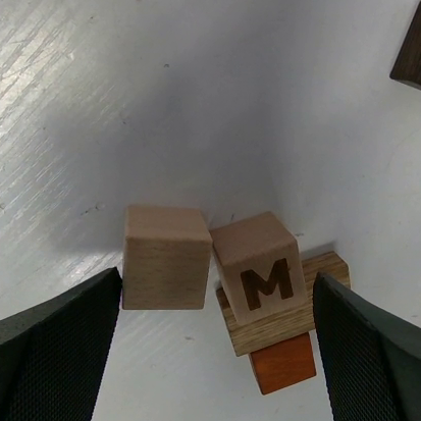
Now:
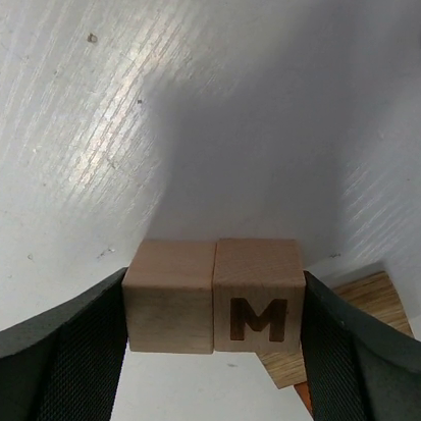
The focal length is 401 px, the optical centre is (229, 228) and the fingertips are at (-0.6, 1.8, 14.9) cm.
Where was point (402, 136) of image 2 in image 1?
[364, 139]
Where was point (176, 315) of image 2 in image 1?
[176, 268]
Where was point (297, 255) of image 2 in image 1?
[279, 222]
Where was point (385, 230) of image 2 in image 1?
[339, 216]
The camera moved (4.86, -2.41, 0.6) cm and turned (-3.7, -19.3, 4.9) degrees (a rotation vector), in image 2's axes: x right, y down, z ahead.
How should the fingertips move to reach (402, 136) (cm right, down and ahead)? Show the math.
Match in image 1: (364, 139)
Lens distortion: small
With the camera's turn undone = (364, 139) rotated by (3.7, 19.3, -4.9) degrees = (534, 70)
Disparity in x = 534 - 402 = 132 px
Pixels from centre = 534 - 229 = 305 px
Depth = (focal length · move right - pixels from centre · move ahead) / disparity = (401 · 4.86 - 305 · 0.6) / 132 = (1948.86 - 183) / 132 = 1765.86 / 132 = 13.4 cm
Right of the camera = (x - centre x) · depth / focal length = (402 - 229) · 13.4 / 401 = 5.8 cm
Down from the camera = (y - centre y) · depth / focal length = (136 - 228) · 13.4 / 401 = -3.1 cm
Offset = (right, down, depth) - fingertips = (5.8, -3.1, 13.4) - (-0.6, 1.8, 14.9) = (6.4, -4.9, -1.5) cm
Between the fingers? no
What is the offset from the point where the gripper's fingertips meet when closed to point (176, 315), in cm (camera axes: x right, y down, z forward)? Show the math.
Match in image 1: (176, 268)
Lens distortion: small
With the camera's turn undone = (176, 268) rotated by (3.7, 19.3, -4.9) degrees = (315, 241)
Disparity in x = 315 - 176 = 139 px
Pixels from centre = 315 - 229 = 86 px
Depth = (focal length · move right - pixels from centre · move ahead) / disparity = (401 · 4.86 - 86 · 0.6) / 139 = (1948.86 - 51.6) / 139 = 1897.26 / 139 = 13.6 cm
Right of the camera = (x - centre x) · depth / focal length = (176 - 229) · 13.6 / 401 = -1.8 cm
Down from the camera = (y - centre y) · depth / focal length = (315 - 228) · 13.6 / 401 = 3.0 cm
Offset = (right, down, depth) - fingertips = (-1.8, 3.0, 13.6) - (-0.6, 1.8, 14.9) = (-1.2, 1.2, -1.3) cm
Between the fingers? yes
